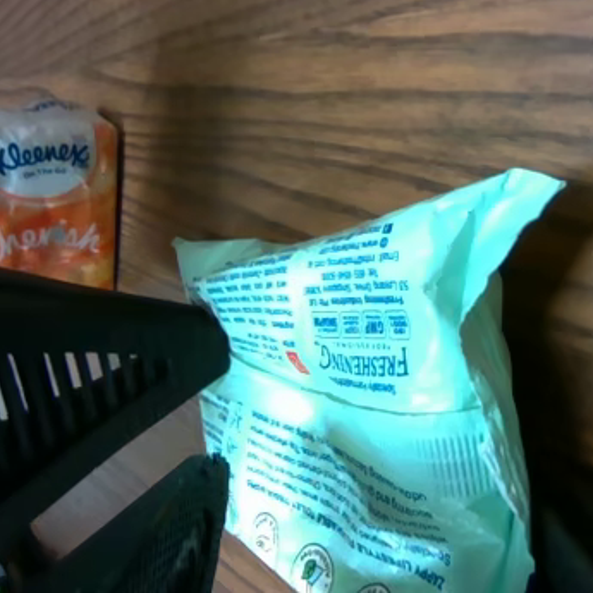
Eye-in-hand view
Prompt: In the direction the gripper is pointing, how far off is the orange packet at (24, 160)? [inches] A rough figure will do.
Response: about 4 in

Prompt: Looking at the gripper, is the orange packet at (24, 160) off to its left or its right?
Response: left

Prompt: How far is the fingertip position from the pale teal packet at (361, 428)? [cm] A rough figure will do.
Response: about 1 cm

